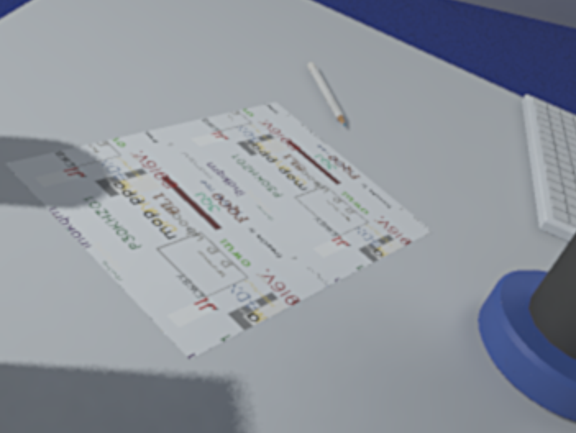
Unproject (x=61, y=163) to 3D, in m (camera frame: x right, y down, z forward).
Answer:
(-0.171, -0.041, 0.637)

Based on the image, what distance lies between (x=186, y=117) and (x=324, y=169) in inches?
5.26

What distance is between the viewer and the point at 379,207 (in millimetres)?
744

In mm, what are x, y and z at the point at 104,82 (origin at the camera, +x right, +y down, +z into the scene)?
(-163, -120, 745)

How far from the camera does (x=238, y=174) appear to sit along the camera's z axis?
70.6cm

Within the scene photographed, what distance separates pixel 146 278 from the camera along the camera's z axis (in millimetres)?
574

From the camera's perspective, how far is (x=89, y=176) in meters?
0.64

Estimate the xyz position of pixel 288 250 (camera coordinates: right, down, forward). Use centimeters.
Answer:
(0.0, 2.6, 65.0)

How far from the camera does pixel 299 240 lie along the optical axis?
66.5 centimetres

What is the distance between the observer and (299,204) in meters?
0.70

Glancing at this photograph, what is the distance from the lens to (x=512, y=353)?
1.995ft

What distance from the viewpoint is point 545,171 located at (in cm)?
89.1

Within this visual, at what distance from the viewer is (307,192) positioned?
722 mm
